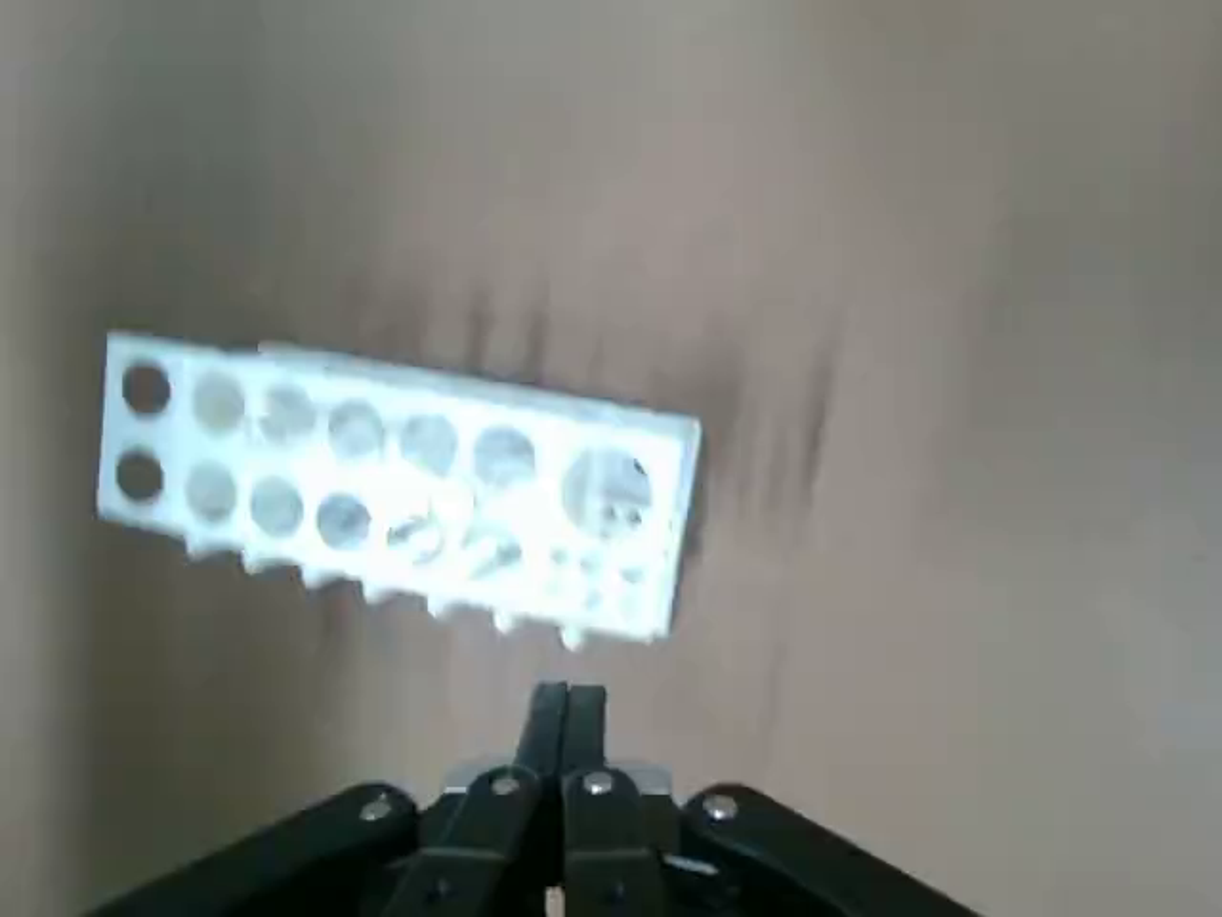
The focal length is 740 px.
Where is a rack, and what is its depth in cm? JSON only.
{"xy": [394, 480], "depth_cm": 25.8}
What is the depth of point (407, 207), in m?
0.348
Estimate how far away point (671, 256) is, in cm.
32.7
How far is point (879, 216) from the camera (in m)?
0.309
